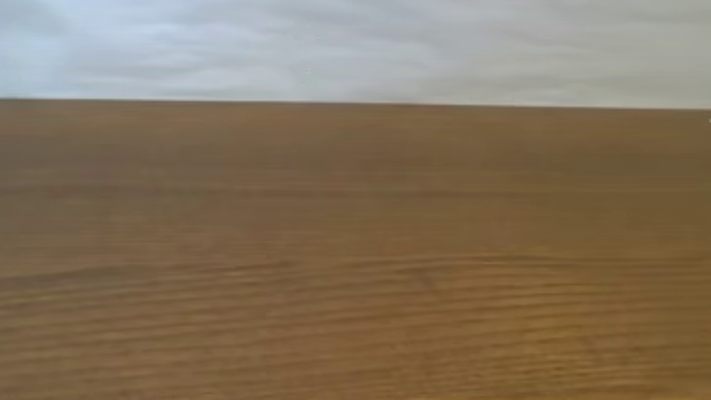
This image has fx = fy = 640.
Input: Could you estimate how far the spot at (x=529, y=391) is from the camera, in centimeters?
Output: The depth is 33.2 centimeters.
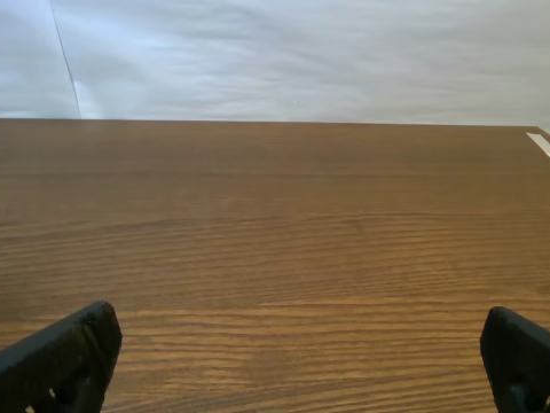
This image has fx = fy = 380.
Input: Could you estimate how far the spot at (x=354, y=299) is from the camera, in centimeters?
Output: The depth is 31.8 centimeters.
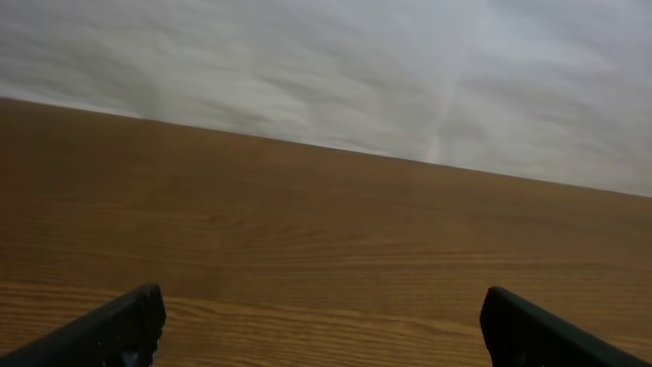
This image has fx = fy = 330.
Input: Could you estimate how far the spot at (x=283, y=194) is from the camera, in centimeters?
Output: The depth is 47.4 centimeters.
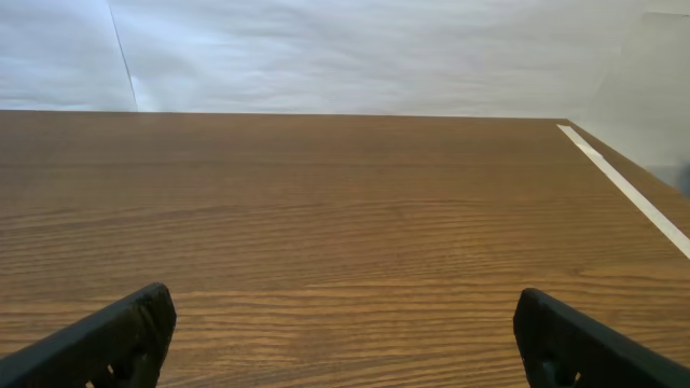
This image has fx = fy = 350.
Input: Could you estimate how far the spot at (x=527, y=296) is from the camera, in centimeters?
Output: The depth is 9.3 centimeters.
